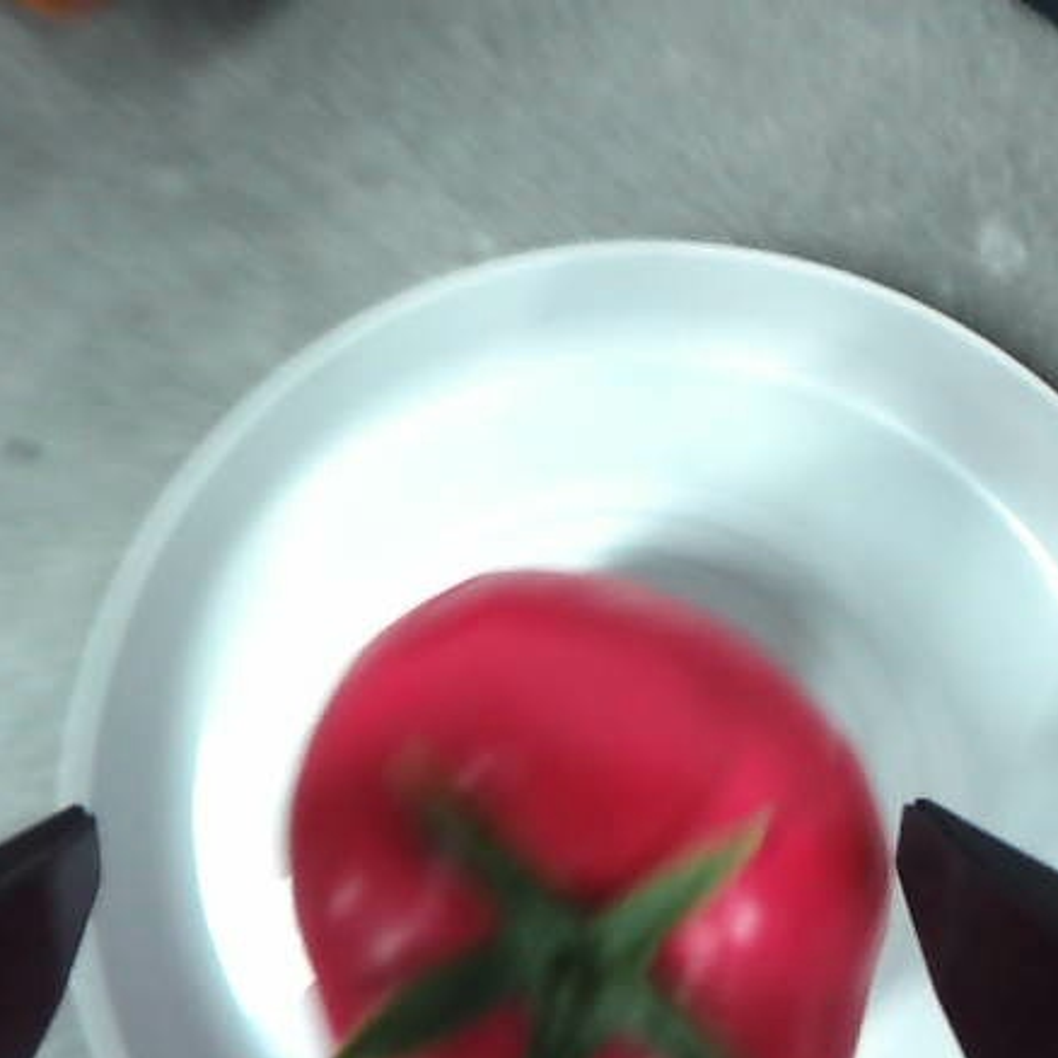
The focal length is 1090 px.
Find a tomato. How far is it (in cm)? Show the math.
Location: (578, 735)
Opposite edges: (293, 865), (887, 865)
Span in pixels = 887 - 293 = 594 px
Real span ~ 6.9 cm
Distance = focal length * real span / span in pixels = 1090 * 6.9 / 594 = 12.7 cm
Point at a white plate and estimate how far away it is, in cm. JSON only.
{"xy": [754, 433], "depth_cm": 18.3}
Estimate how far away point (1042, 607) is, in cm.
16.6
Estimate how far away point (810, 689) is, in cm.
17.7
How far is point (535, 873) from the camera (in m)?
0.115
